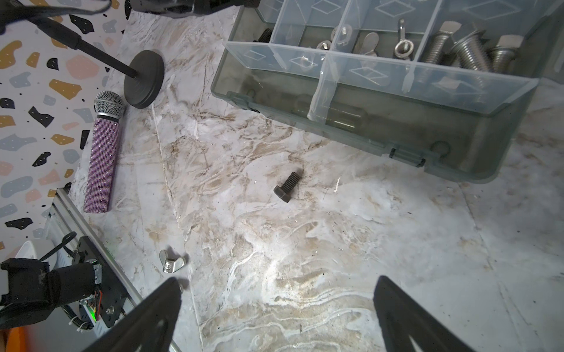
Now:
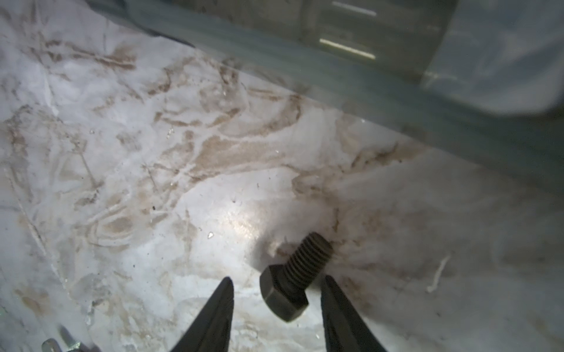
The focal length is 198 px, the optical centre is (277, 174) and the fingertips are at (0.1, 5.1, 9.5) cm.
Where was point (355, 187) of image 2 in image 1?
[309, 156]
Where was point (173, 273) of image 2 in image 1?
[236, 202]
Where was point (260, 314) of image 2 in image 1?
[273, 215]
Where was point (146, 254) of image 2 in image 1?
[225, 195]
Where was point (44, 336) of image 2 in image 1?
[156, 255]
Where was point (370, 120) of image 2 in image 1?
[313, 133]
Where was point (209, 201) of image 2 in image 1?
[256, 167]
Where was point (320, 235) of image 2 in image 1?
[297, 175]
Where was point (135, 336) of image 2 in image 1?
[211, 242]
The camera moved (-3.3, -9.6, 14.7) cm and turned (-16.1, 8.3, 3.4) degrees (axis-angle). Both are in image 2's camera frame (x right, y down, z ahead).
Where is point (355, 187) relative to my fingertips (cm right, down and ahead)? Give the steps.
In image 1: (309, 156)
Lens distortion: small
Corrected for the turn = (309, 156) rotated by (16.1, -8.3, -3.4) degrees = (278, 96)
Disparity in y = 96 - 187 = -91 px
Pixels from centre = 96 - 174 = -78 px
Depth = (focal length * move down - pixels from centre * move ahead) / disparity = (198 * (-9.6) - (-78) * 14.7) / (-91) = (-1900.8 - (-1146.6)) / (-91) = -754.2 / (-91) = 8.3 cm
Right of the camera = (x - centre x) * depth / focal length = (355 - 277) * 8.3 / 198 = 3.3 cm
Down from the camera = (y - centre y) * depth / focal length = (187 - 174) * 8.3 / 198 = 0.5 cm
Offset = (right, down, depth) - fingertips = (3.3, 0.5, 8.3) - (0.1, 5.1, 9.5) = (3.2, -4.6, -1.2) cm
Would closing now pinch that exact spot? no
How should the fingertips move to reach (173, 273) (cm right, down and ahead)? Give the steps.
In image 1: (236, 202)
Lens distortion: small
Corrected for the turn = (236, 202) rotated by (16.1, -8.3, -3.4) degrees = (205, 149)
Disparity in y = 149 - 273 = -124 px
Pixels from centre = 149 - 174 = -25 px
Depth = (focal length * move down - pixels from centre * move ahead) / disparity = (198 * (-9.6) - (-25) * 14.7) / (-124) = (-1900.8 - (-367.5)) / (-124) = -1533.3 / (-124) = 12.4 cm
Right of the camera: about -6.6 cm
Down from the camera: about 5.8 cm
Offset = (right, down, depth) - fingertips = (-6.6, 5.8, 12.4) - (0.1, 5.1, 9.5) = (-6.7, 0.7, 2.9) cm
Would closing now pinch that exact spot? no
